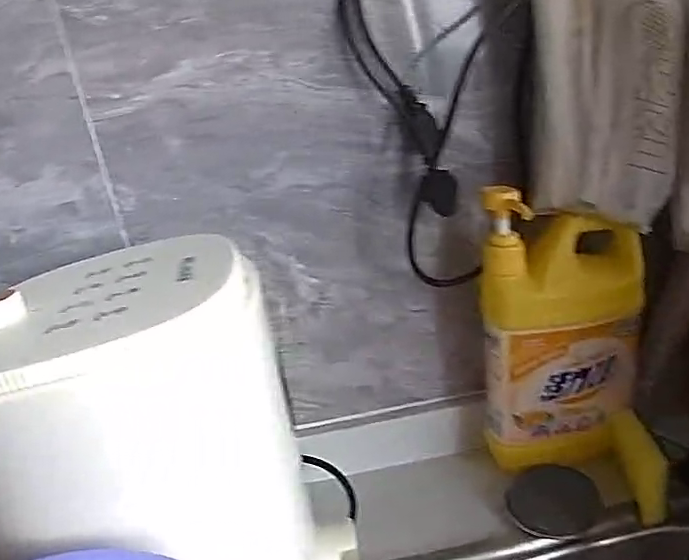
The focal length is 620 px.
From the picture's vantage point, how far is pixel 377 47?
1.476 ft

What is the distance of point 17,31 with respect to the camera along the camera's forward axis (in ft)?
1.306

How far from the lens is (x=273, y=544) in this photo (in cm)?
32.1

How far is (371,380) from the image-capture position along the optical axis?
0.536 metres

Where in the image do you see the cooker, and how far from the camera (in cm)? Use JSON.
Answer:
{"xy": [110, 417], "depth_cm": 25.8}

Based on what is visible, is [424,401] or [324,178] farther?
[424,401]

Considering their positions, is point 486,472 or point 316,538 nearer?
point 316,538

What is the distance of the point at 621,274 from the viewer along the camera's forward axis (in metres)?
0.464

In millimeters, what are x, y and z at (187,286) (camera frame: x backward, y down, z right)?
(-312, 2, -80)

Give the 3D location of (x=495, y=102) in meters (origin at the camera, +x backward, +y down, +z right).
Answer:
(-0.474, -0.147, 0.124)

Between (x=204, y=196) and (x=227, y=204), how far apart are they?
0.061ft

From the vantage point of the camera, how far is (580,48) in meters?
0.411

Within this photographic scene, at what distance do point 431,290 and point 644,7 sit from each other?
0.984 feet

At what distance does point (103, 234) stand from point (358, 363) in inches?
9.35

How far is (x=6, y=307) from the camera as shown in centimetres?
31.9

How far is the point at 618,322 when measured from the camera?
18.51 inches

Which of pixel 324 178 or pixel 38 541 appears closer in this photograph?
pixel 38 541

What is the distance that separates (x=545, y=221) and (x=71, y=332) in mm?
350
